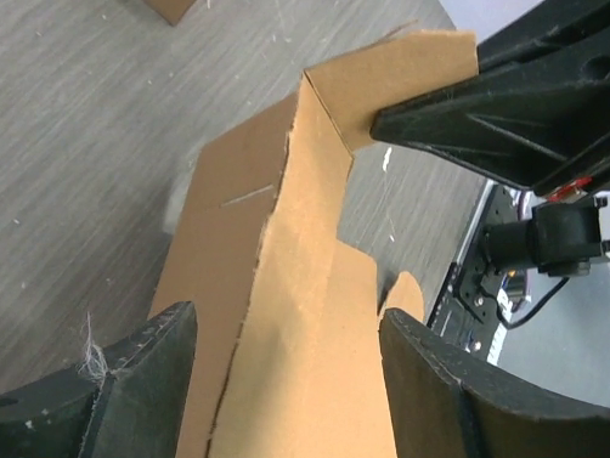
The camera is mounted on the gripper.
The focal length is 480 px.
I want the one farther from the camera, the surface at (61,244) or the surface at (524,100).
the surface at (61,244)
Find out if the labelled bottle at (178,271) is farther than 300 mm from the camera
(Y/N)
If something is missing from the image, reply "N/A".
N/A
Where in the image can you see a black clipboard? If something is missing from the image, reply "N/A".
N/A
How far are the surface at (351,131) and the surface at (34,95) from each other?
248 mm
